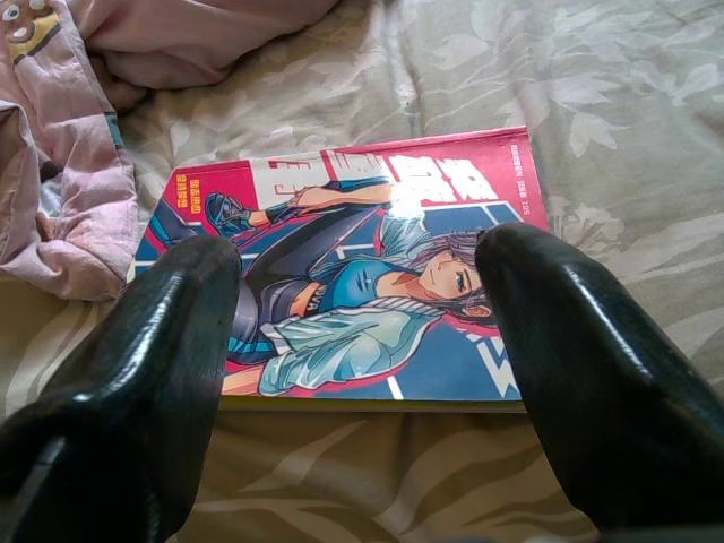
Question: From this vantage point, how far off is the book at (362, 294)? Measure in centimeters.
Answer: 17.5 centimeters

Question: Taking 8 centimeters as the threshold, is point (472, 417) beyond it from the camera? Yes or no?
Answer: yes

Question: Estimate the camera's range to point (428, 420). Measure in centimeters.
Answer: 15.4 centimeters

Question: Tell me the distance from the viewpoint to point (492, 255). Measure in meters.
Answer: 0.097 meters

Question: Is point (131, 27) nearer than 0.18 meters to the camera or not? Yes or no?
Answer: no

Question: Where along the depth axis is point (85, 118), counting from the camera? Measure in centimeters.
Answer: 26.8 centimeters

